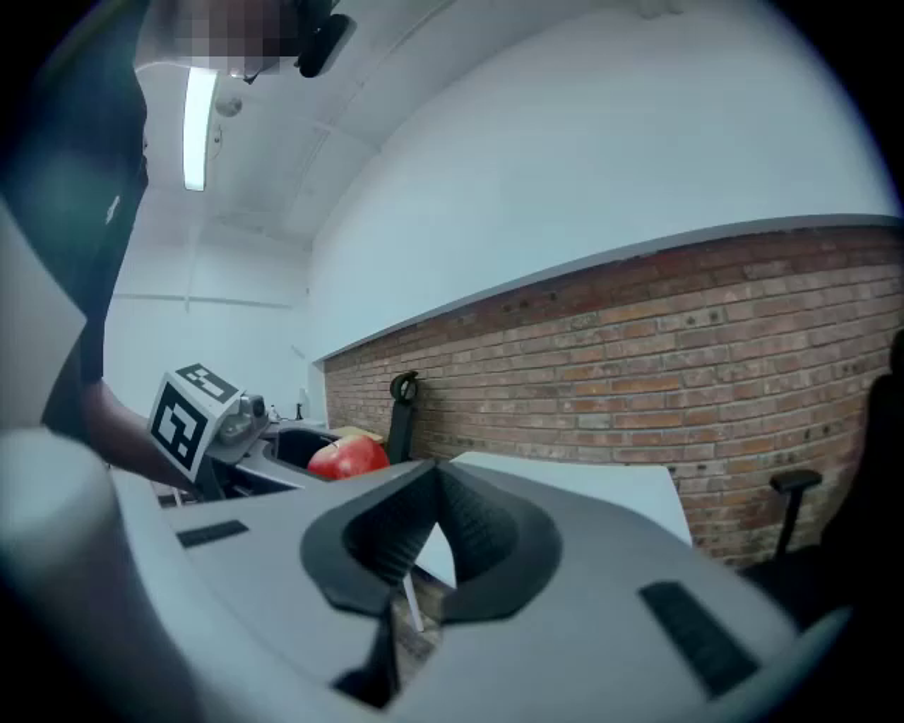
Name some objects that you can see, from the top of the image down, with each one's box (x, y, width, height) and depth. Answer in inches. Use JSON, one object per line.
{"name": "black office chair", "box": [386, 370, 34, 95], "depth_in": 42.2}
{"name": "red ball", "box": [308, 435, 82, 45], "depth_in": 6.4}

